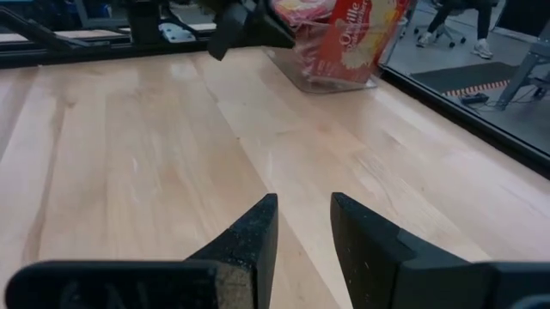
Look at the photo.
Operator: Depth to the basket at (x=334, y=43), please. Give it in cm. Return JSON.
Robot: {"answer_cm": 37.8}
Operator: At what distance from the camera does the surface at (x=3, y=226) appear (cm)? Return JSON.
Robot: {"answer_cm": 22.2}
Operator: The surface at (x=498, y=75) and the surface at (x=363, y=160): which is further from the camera? Return JSON.
Robot: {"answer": "surface at (x=498, y=75)"}
